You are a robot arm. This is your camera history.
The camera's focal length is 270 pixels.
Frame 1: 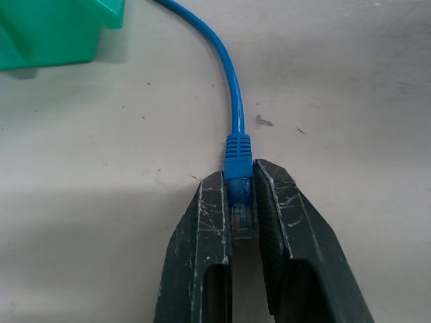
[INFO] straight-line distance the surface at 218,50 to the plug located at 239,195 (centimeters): 8
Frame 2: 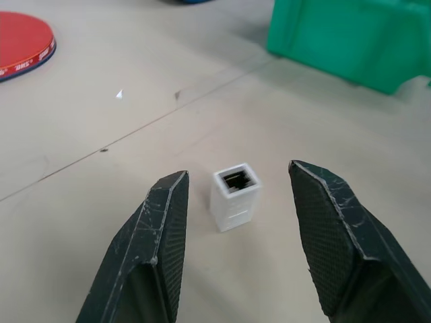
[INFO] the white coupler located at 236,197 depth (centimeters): 13
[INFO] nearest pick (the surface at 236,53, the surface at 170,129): surface at 170,129
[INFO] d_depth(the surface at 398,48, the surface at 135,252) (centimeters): 17
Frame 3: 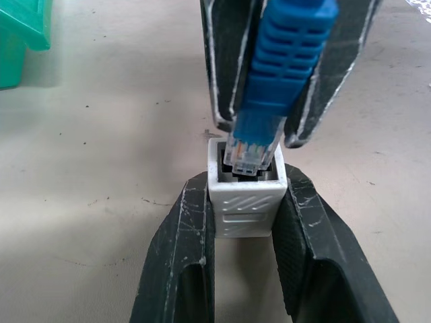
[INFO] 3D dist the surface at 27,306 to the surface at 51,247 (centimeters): 2
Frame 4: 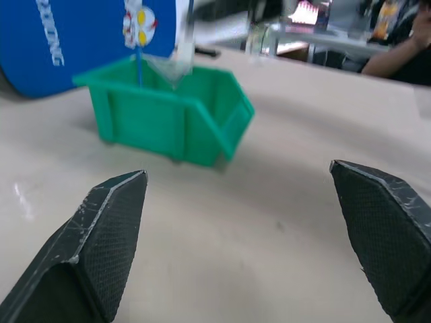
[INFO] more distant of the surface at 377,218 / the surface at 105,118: surface at 105,118
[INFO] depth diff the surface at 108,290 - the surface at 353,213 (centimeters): -2
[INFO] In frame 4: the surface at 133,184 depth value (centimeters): 9
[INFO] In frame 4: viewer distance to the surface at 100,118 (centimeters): 30
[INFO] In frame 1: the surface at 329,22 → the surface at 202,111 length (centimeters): 9
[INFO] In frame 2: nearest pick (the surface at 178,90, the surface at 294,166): surface at 294,166
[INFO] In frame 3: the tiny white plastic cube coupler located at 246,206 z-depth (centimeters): 8
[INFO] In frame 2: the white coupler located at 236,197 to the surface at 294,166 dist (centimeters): 4
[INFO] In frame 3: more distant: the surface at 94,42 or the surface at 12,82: surface at 94,42
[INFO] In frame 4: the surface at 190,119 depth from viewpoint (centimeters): 26
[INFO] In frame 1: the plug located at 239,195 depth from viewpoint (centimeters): 9
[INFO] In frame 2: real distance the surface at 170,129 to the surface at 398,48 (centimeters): 21
